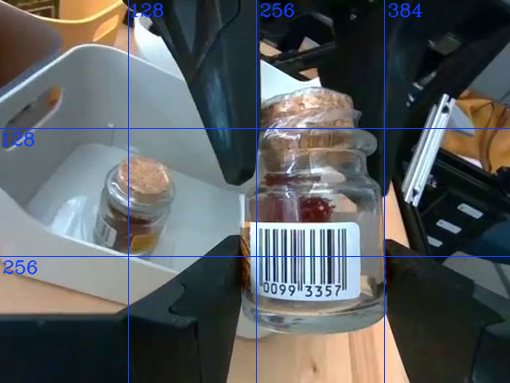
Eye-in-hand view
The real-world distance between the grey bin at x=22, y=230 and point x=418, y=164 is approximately 43 centimetres.
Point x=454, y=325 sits 6 centimetres from the camera.
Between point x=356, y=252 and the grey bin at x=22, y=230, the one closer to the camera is point x=356, y=252.
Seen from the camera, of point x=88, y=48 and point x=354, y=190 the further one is point x=88, y=48.
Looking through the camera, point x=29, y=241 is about 16 centimetres away.
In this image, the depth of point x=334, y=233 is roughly 8 centimetres.
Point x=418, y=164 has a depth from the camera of 44 centimetres.
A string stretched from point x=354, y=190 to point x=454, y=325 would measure 3 centimetres.
